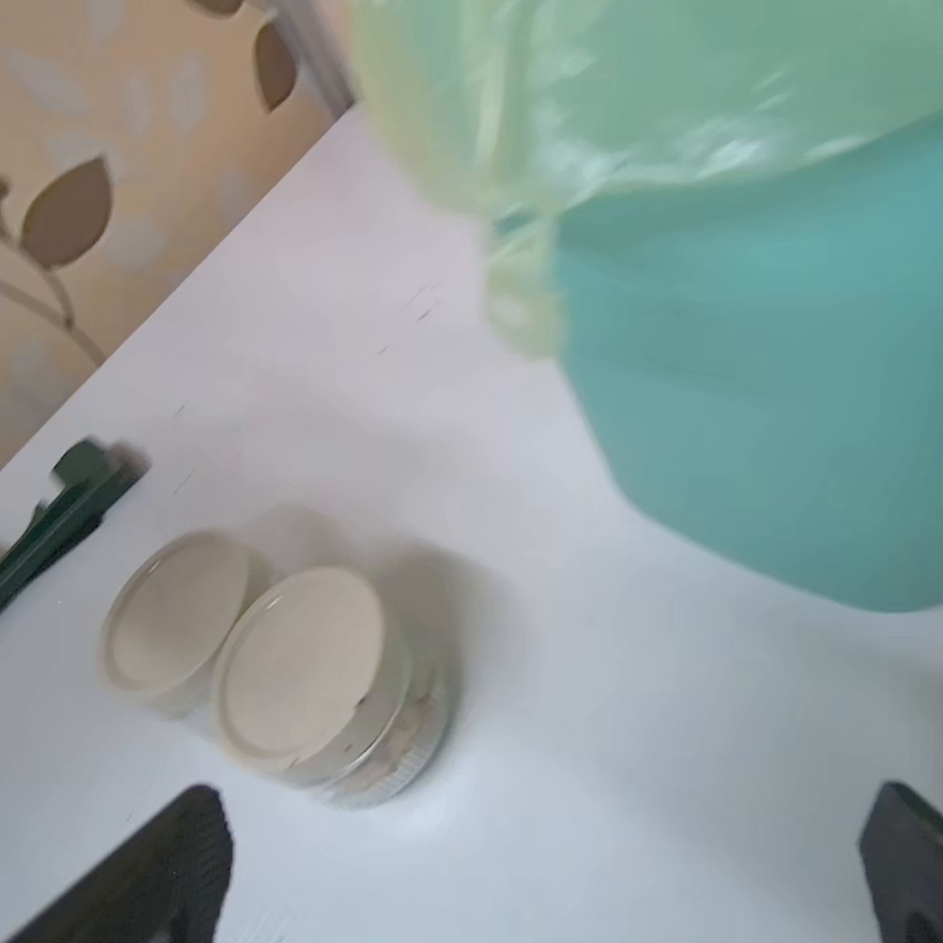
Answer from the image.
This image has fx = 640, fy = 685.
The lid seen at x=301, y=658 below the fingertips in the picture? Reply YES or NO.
NO
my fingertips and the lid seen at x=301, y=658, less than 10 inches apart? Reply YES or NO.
YES
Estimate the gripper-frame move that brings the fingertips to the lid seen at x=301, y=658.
left: 4.0 inches / down: 4.1 inches / forward: 5.7 inches
